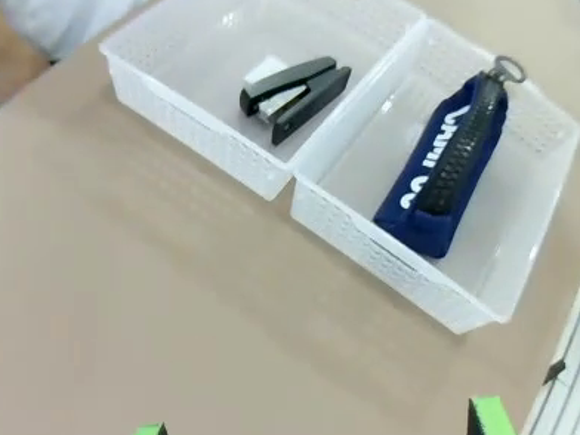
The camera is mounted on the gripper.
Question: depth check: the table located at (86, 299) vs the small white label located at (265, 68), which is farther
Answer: the small white label

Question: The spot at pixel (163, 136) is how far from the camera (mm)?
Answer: 514 mm

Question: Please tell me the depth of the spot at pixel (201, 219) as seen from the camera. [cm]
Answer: 47.8 cm

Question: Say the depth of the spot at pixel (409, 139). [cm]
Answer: 57.4 cm

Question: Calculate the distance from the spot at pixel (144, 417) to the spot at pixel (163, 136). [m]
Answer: 0.268 m

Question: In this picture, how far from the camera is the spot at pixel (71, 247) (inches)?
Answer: 17.3 in

